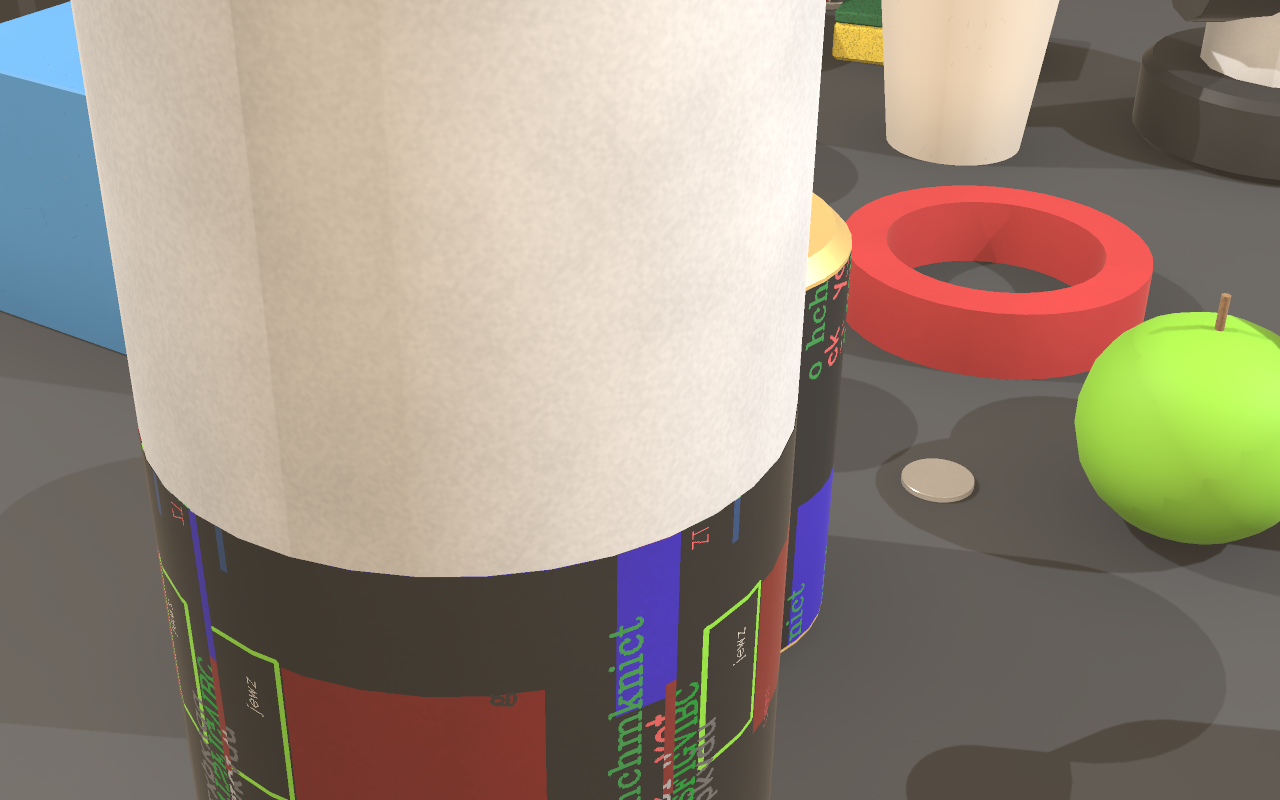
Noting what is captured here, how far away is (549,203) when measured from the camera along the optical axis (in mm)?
168

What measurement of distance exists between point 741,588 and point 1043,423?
13.13 inches

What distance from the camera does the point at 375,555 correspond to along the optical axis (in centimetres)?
18.8

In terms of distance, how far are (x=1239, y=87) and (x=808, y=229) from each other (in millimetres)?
554

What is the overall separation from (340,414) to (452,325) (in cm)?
1.7

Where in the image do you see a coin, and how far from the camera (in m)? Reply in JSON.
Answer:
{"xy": [937, 480], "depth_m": 0.491}

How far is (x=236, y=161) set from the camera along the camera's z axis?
168 mm

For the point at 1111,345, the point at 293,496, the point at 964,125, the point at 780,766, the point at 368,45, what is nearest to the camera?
the point at 368,45

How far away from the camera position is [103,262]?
0.539m

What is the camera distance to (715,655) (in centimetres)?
21.2

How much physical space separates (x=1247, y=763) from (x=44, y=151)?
0.396 m

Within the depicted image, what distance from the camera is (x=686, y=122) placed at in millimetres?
171

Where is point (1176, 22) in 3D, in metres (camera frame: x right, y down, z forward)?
(0.288, -0.202, 0.893)

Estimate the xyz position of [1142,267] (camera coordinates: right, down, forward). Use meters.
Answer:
(0.172, -0.045, 0.569)

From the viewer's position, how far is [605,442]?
0.184 metres

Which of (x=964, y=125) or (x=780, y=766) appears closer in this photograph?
(x=780, y=766)

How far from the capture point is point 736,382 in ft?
0.636
